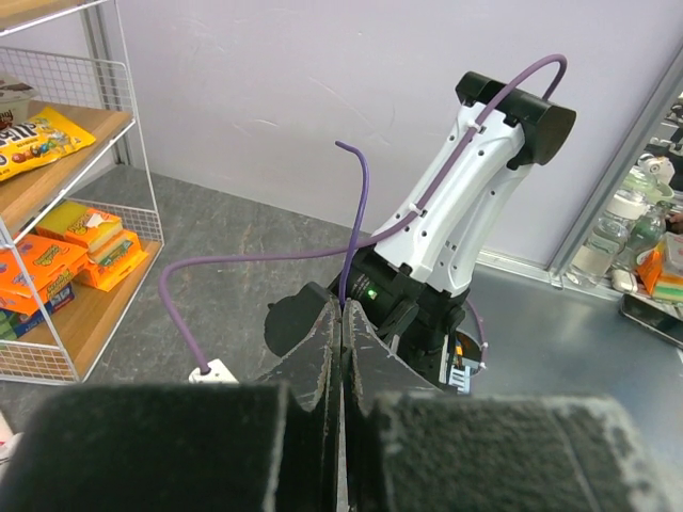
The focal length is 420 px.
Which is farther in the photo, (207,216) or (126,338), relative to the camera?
(207,216)

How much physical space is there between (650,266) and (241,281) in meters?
0.83

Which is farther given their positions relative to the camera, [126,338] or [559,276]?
[559,276]

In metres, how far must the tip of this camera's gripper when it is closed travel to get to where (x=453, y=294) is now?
0.44

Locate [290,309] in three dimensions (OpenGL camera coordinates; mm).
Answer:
(-49, -45, -361)

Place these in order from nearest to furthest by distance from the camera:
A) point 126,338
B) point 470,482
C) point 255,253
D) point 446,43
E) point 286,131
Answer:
point 470,482
point 126,338
point 446,43
point 255,253
point 286,131

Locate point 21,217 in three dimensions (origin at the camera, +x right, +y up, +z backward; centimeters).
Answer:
(-32.3, 4.0, -40.9)

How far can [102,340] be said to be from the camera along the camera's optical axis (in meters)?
0.59

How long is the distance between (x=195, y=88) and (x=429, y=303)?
0.65m

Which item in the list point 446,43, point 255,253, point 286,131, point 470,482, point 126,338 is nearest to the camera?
point 470,482

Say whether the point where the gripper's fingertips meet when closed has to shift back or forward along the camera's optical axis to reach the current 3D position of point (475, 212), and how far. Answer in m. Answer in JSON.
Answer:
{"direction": "forward", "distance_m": 0.349}

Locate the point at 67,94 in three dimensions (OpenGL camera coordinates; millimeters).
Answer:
(-560, 325, -826)

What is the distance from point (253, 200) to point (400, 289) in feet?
2.10

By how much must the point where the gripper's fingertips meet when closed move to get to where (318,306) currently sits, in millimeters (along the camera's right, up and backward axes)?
(-23, -22, -204)

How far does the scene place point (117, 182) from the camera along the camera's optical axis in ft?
2.98

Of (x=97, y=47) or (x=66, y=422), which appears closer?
(x=66, y=422)

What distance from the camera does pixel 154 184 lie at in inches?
36.14

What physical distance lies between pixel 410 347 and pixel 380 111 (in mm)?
437

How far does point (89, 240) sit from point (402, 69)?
58.0 centimetres

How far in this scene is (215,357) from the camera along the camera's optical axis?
60.8 centimetres

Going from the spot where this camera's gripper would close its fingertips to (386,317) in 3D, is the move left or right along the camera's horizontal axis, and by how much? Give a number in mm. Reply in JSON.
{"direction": "right", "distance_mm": 40}

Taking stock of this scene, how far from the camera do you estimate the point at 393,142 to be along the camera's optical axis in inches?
32.06

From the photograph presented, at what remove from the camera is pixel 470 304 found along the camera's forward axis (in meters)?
0.77

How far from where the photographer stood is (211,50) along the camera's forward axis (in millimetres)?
798

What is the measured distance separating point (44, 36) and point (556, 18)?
0.87 meters

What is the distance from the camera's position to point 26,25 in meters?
0.38

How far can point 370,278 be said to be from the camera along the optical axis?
42.4 centimetres
